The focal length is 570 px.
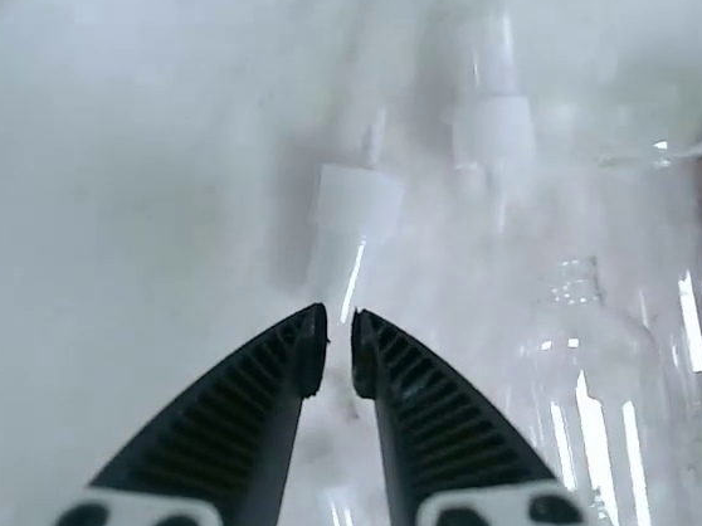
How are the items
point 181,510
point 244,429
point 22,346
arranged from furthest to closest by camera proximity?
point 22,346, point 244,429, point 181,510

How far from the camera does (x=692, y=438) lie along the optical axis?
205 mm

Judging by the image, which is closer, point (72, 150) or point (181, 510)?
point (181, 510)

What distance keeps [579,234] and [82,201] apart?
0.161 metres

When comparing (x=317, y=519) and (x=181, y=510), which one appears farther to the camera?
(x=317, y=519)

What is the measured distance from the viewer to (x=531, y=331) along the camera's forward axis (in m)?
0.195

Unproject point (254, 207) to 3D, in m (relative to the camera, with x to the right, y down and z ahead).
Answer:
(-0.030, -0.017, 0.178)

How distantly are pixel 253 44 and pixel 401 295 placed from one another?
9.2 centimetres

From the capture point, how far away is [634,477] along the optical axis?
7.98 inches

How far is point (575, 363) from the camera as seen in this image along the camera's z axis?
0.648 feet

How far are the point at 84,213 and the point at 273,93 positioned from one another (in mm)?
66

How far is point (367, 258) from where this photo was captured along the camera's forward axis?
183mm

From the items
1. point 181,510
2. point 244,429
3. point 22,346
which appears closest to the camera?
point 181,510

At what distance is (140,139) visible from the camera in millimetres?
171

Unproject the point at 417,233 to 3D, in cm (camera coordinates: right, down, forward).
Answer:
(2.2, -1.0, 18.8)

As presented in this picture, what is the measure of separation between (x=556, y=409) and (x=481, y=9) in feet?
0.455

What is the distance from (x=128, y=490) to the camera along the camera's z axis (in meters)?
0.081

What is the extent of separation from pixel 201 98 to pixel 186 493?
0.411 feet

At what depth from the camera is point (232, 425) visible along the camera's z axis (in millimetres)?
99

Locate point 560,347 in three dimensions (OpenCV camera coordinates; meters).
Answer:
(0.073, 0.030, 0.196)

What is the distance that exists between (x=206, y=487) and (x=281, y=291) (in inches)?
3.84

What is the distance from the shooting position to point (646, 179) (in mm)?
201

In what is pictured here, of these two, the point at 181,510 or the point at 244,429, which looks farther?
the point at 244,429
